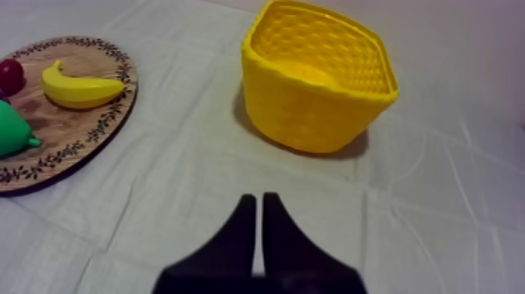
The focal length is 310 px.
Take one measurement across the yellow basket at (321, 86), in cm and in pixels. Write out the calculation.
True size ≈ 15.6 cm
Opposite edges: (243, 45), (379, 113)
Size in the image = √((379 − 243)² + (113 − 45)²) = 152 px
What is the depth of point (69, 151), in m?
0.273
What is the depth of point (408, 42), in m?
0.579
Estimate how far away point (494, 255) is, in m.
0.321
